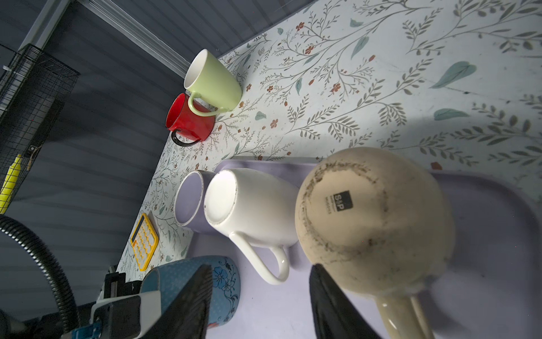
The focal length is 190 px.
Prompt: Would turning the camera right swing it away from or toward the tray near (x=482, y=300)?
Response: toward

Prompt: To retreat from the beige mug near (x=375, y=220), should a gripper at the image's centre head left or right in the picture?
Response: left

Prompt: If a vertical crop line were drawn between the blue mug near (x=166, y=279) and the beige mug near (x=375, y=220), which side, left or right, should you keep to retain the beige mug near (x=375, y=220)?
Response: right

